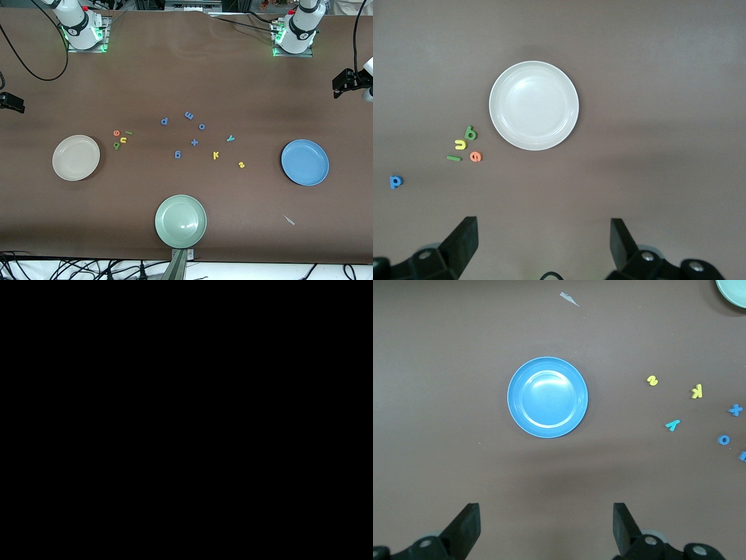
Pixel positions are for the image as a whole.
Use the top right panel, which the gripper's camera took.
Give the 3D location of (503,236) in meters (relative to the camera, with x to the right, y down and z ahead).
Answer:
(-0.155, 0.260, 0.610)

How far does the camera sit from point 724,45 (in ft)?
1.640

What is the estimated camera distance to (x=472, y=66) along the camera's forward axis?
49.8 cm

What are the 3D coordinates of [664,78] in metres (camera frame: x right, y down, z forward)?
(0.238, -0.143, 0.515)

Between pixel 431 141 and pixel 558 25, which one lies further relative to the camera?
pixel 431 141

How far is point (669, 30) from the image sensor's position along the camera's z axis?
48.9 cm

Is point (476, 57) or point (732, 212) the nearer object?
point (476, 57)

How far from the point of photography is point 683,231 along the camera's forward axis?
2.023 feet

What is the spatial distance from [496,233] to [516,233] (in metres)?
0.055

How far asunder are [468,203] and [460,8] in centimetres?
45.4

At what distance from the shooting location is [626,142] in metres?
0.551

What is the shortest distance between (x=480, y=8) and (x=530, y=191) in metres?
0.431

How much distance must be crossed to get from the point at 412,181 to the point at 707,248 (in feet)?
2.679

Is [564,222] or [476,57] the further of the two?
[564,222]

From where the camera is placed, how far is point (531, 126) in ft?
1.743

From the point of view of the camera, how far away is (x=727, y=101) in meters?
0.531

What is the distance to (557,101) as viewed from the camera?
0.518 metres
